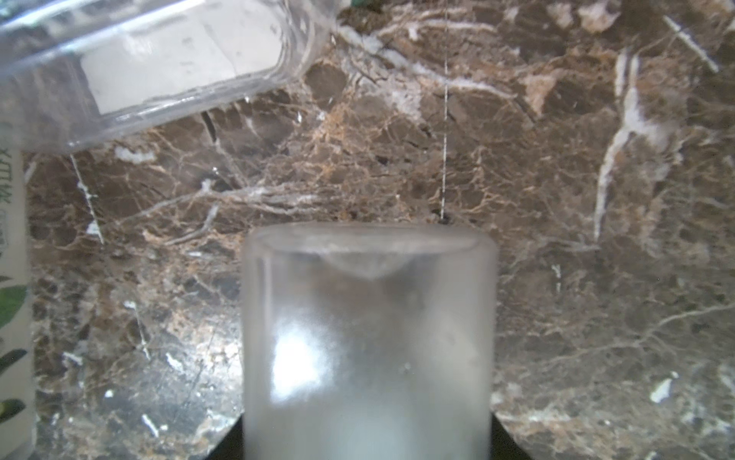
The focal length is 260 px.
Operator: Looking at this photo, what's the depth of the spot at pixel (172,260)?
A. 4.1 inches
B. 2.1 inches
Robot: A. 4.1 inches
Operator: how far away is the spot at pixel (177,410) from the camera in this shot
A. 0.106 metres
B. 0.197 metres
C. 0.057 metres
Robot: A. 0.106 metres
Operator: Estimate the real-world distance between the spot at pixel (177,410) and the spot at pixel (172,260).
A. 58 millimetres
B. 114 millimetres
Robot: A. 58 millimetres
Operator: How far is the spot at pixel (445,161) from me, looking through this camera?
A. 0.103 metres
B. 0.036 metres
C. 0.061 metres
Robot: A. 0.103 metres
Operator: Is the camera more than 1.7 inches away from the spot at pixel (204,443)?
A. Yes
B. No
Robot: A. Yes
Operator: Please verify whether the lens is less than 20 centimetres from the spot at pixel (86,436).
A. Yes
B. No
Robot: A. Yes
